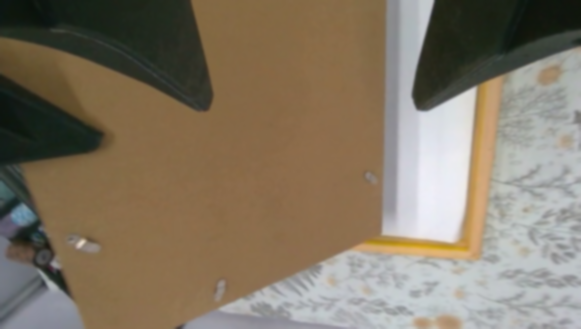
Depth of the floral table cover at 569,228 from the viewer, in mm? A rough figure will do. 418 mm
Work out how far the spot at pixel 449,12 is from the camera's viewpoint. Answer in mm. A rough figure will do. 106 mm
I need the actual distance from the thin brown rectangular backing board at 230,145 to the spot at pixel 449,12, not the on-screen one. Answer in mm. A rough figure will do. 206 mm
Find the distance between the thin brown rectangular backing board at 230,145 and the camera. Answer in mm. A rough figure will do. 284 mm
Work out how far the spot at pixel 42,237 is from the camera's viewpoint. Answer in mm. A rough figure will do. 650 mm
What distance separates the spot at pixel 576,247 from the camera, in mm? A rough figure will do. 428 mm
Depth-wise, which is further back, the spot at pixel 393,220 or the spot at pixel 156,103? The spot at pixel 393,220
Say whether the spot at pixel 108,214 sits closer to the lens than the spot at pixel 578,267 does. Yes
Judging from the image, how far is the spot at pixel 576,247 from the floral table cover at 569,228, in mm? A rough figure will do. 34 mm
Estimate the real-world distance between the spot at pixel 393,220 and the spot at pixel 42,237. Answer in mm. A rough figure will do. 617 mm
